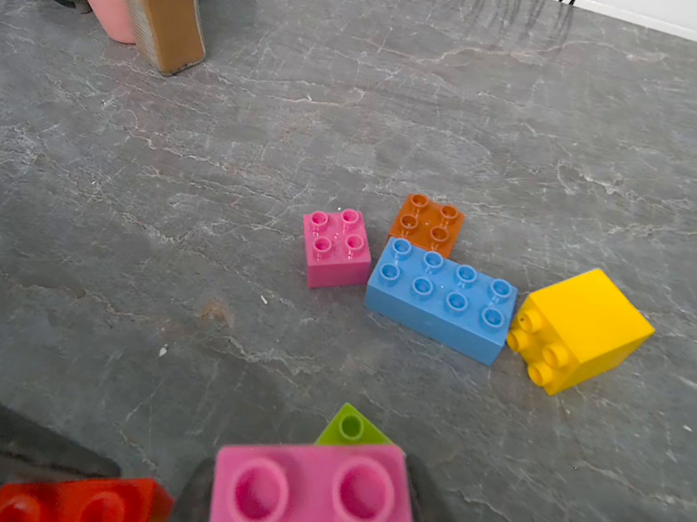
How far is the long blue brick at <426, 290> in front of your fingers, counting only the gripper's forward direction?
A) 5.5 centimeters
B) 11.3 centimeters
B) 11.3 centimeters
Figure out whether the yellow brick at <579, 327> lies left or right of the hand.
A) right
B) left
A) right
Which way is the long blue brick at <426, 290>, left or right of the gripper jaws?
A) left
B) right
B) right
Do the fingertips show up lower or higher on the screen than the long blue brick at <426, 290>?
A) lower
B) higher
A) lower
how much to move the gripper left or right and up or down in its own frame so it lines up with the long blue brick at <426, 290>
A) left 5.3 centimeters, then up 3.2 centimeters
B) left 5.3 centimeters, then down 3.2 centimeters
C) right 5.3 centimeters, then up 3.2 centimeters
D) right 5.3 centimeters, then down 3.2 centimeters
D) right 5.3 centimeters, then down 3.2 centimeters
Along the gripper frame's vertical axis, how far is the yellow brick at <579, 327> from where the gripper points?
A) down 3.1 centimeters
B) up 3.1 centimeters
A) down 3.1 centimeters
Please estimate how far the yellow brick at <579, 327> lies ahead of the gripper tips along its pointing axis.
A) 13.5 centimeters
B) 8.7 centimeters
B) 8.7 centimeters
